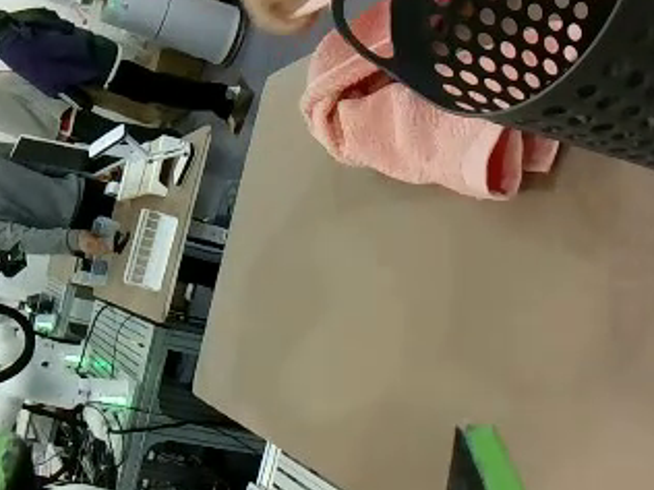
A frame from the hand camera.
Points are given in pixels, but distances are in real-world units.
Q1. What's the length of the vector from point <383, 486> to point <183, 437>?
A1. approximately 162.1 cm

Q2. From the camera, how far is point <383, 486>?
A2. approximately 74.0 cm

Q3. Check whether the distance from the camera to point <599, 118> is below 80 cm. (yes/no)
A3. yes

